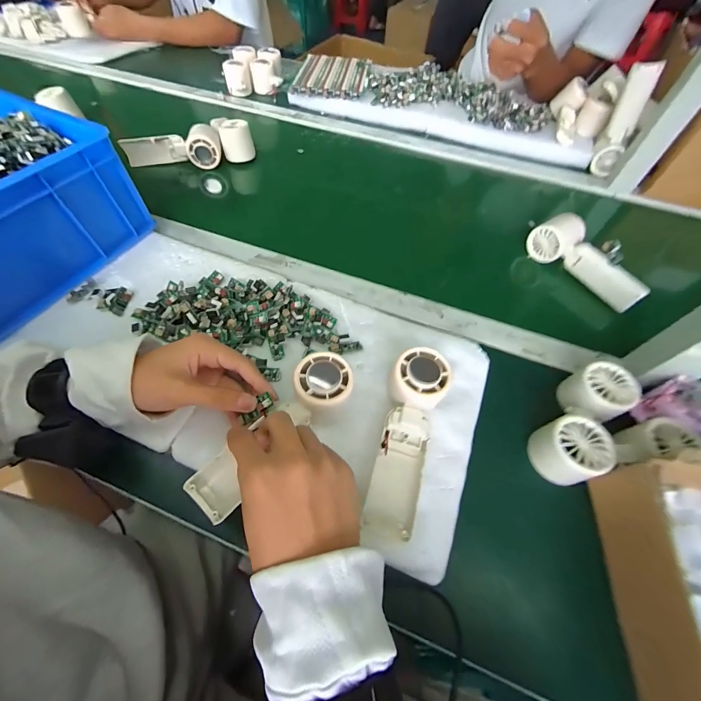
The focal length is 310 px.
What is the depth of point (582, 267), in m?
0.425
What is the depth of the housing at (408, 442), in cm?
29.1
